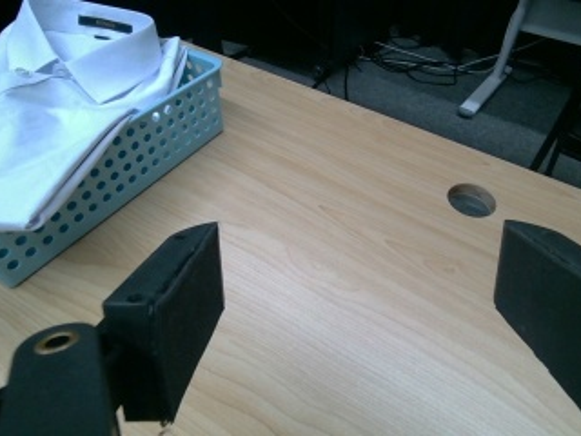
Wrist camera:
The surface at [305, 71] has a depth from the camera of 6.1 ft.
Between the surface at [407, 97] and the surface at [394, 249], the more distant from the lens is the surface at [407, 97].
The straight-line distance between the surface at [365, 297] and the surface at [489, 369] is 0.3 ft.
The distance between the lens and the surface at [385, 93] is 5.8 ft.
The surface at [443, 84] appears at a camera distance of 5.9 ft.
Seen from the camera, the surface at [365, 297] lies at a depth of 1.1 ft.
